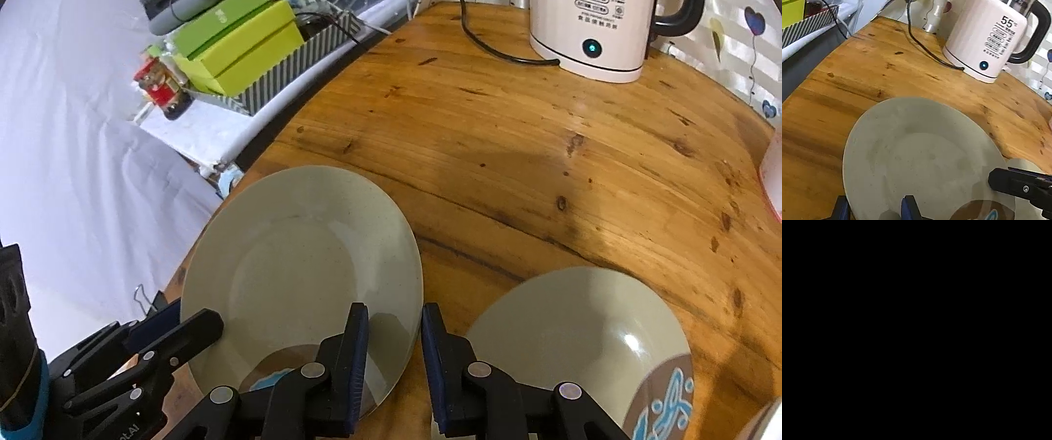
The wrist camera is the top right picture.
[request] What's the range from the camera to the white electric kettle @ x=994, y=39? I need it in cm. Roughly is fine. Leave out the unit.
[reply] 39
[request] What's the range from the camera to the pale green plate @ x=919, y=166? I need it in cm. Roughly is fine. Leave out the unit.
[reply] 15
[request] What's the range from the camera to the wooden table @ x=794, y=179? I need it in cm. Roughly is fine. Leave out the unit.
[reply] 15
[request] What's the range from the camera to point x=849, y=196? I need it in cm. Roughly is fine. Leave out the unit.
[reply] 10
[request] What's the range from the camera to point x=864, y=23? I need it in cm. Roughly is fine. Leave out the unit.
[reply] 60
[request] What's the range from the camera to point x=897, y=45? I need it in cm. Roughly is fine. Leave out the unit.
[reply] 41
